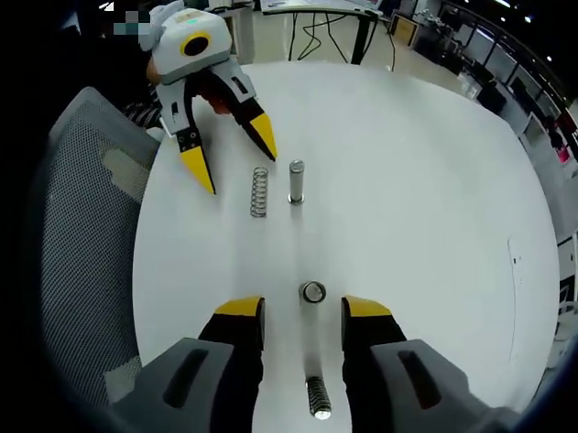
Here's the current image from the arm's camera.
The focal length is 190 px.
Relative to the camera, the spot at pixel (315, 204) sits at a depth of 19.8 centimetres.
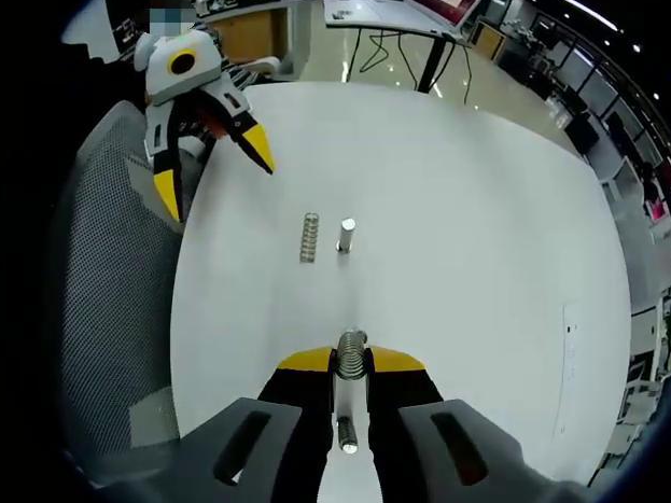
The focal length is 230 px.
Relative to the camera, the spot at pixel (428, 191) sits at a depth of 27.8 centimetres.
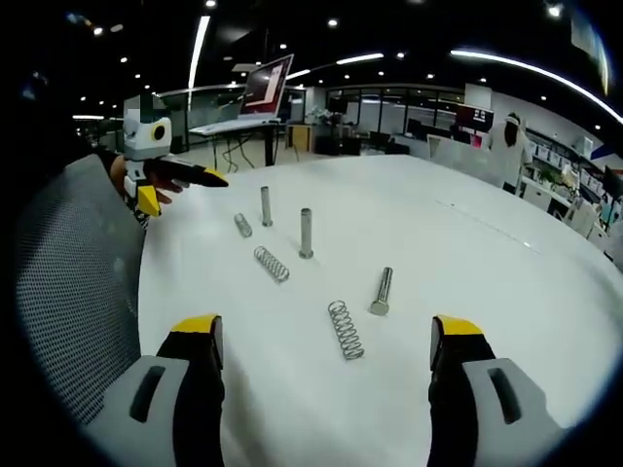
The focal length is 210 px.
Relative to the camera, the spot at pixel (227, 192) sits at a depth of 42.5 centimetres.
